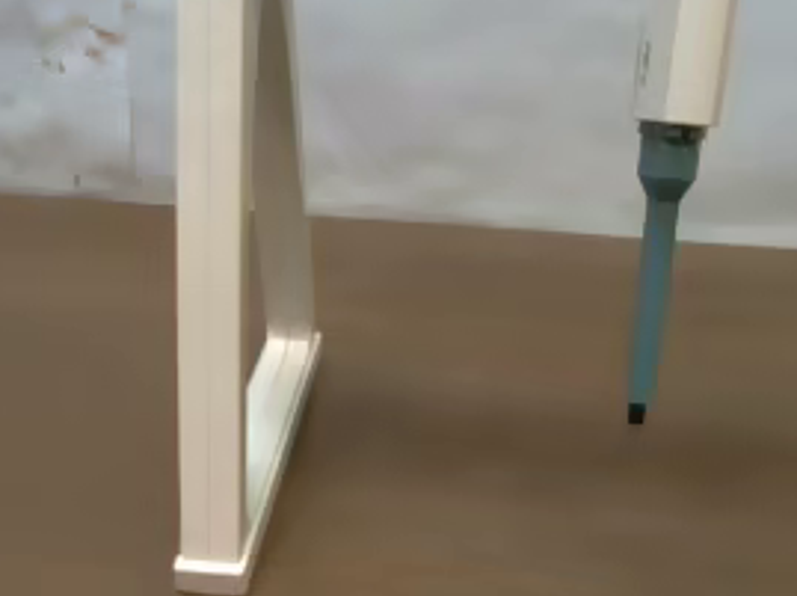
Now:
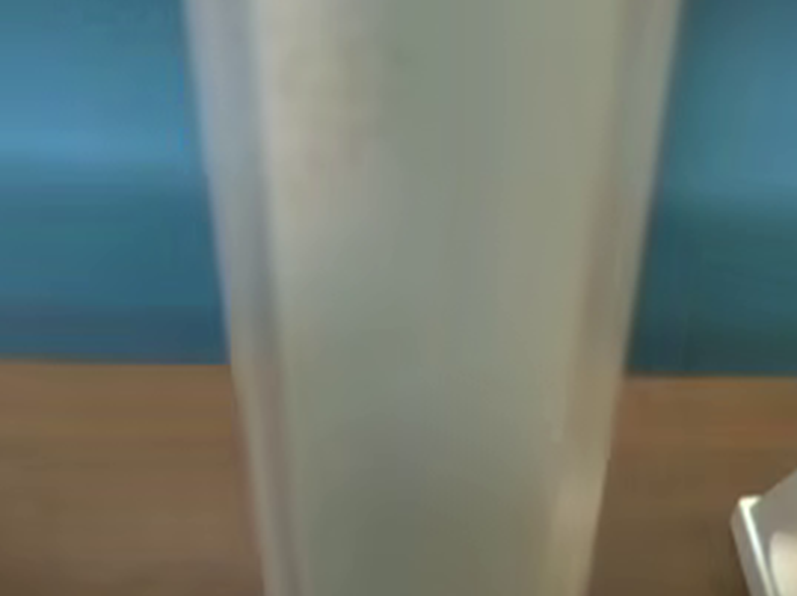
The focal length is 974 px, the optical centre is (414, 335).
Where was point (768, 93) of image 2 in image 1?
out of view
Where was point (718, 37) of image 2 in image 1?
out of view
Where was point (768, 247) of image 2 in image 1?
out of view
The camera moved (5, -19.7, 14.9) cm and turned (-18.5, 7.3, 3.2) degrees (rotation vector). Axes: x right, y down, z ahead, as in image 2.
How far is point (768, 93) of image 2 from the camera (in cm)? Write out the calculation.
Same point in image 1: out of view, so can't triangulate
Estimated depth: about 7.5 cm
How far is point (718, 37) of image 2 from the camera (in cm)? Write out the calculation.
Same point in image 1: out of view, so can't triangulate
Estimated depth: about 7.4 cm
